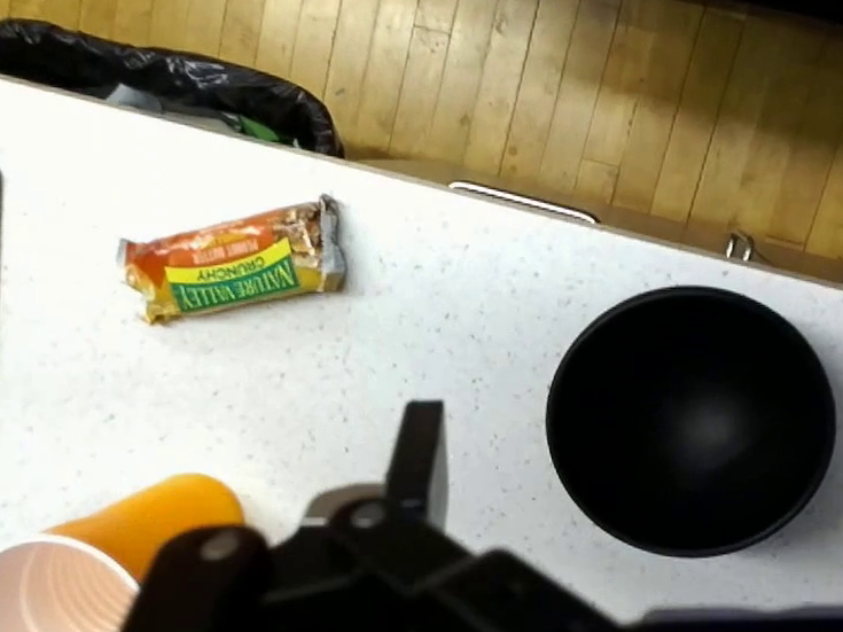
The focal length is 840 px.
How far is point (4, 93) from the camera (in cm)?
44.7
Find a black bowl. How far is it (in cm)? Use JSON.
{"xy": [692, 416], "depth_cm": 42.1}
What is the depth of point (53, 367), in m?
0.467
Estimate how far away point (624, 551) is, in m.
0.443
